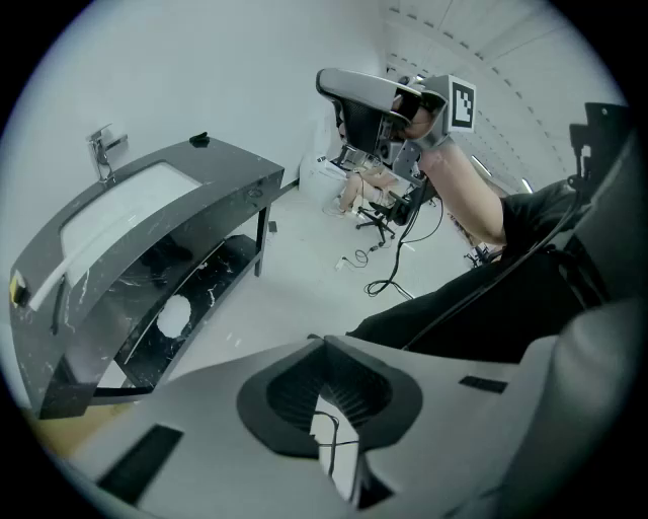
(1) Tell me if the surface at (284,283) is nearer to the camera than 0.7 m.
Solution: No
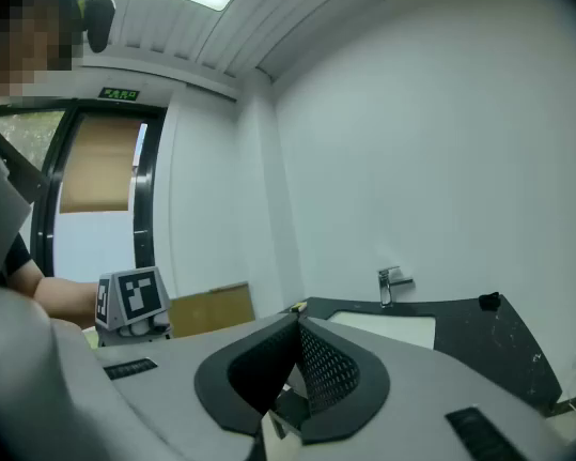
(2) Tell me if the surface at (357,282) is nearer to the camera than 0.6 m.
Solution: No
